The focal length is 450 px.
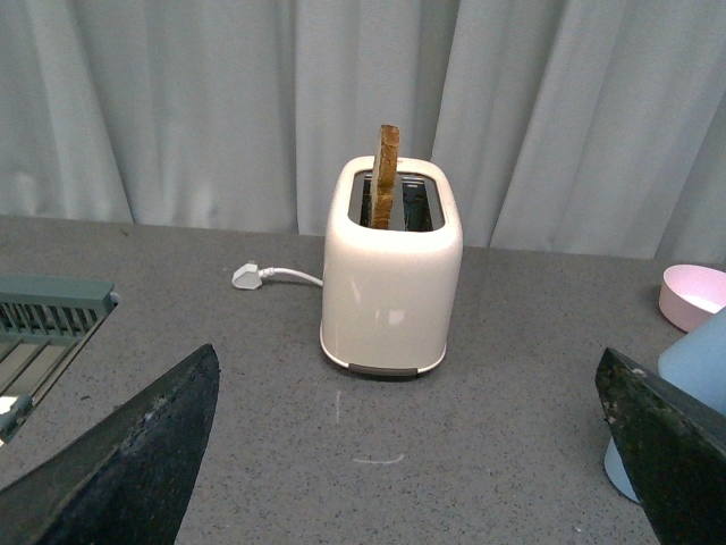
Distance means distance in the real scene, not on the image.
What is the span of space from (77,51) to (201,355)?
689 mm

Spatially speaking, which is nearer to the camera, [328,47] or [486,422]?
[486,422]

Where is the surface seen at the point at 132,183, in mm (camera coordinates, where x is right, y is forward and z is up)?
(-369, 722, 154)

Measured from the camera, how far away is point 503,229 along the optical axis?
2.303 feet

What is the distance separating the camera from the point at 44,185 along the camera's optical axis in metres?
0.731

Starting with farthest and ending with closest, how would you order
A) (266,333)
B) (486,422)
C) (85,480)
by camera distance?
(266,333), (486,422), (85,480)

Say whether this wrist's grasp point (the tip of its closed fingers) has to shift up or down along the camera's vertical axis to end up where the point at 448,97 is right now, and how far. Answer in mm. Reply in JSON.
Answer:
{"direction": "up", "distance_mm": 260}

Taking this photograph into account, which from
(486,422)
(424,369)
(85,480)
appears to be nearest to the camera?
(85,480)

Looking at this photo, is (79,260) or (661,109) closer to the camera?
(661,109)

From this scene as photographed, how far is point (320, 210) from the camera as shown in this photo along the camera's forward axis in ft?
2.349

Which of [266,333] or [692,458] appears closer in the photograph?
[692,458]

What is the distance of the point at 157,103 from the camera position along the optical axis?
65.0 cm

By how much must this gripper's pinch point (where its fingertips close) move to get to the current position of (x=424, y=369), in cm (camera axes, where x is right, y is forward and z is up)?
(5.5, 37.1, -7.5)

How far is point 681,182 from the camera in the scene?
643mm

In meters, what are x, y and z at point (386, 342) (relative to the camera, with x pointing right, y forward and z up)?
(0.024, 0.445, -0.062)

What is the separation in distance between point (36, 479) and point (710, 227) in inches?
34.12

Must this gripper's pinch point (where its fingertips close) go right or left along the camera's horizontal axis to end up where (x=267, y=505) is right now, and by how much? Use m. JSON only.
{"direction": "left", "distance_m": 0.086}

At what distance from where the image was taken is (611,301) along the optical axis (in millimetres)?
618

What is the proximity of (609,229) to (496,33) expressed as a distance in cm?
34.2

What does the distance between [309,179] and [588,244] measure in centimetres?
44.9

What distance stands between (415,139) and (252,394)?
423 millimetres

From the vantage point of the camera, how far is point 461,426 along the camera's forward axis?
432 mm

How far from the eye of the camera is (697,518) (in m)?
0.073

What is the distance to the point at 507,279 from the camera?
2.135ft

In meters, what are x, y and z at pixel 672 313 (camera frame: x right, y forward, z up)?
(0.396, 0.574, -0.044)

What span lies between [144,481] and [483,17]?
61.7cm

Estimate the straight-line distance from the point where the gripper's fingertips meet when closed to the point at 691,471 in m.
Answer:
0.054
